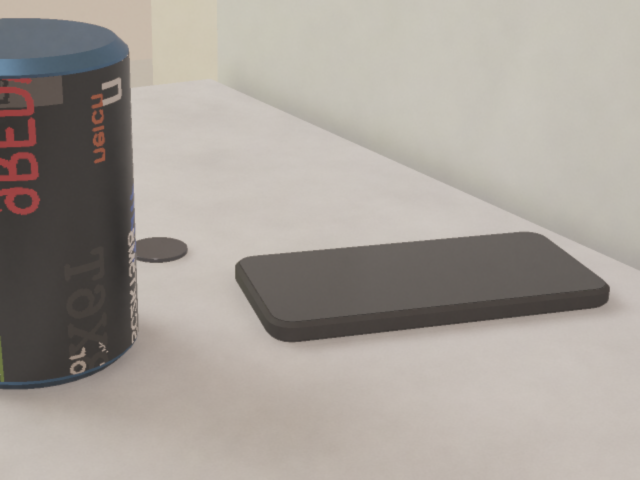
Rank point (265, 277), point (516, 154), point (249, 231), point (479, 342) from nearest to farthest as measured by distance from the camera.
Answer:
point (479, 342)
point (265, 277)
point (249, 231)
point (516, 154)

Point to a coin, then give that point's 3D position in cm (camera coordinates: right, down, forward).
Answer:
(160, 249), at (-6.8, 0.4, 48.3)

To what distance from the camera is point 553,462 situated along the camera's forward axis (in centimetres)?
33.9

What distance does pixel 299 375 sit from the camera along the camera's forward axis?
0.385 m

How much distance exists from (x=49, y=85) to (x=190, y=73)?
161.3 centimetres

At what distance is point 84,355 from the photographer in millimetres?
371

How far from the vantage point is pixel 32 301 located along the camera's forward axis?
0.356m

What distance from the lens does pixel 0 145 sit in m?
0.336

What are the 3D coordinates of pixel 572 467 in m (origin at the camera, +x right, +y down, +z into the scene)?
(0.076, 0.068, 0.337)

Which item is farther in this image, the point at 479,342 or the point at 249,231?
the point at 249,231

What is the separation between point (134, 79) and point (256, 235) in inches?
166.93

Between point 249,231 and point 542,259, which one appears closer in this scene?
point 542,259

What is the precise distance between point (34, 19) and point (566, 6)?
24.2 cm

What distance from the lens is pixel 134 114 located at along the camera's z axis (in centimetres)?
69.1

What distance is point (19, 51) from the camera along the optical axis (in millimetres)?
341

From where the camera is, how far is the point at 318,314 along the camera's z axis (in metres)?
0.412

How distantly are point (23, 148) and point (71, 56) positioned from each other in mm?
31

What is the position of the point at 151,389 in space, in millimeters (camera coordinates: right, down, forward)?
(-56, 50, 373)
